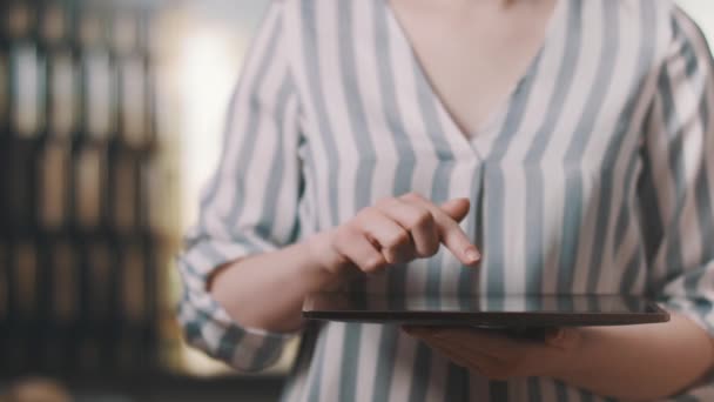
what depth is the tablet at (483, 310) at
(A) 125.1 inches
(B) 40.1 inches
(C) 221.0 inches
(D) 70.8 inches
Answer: (B) 40.1 inches
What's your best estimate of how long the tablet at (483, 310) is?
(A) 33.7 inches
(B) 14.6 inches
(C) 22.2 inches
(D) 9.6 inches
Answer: (D) 9.6 inches
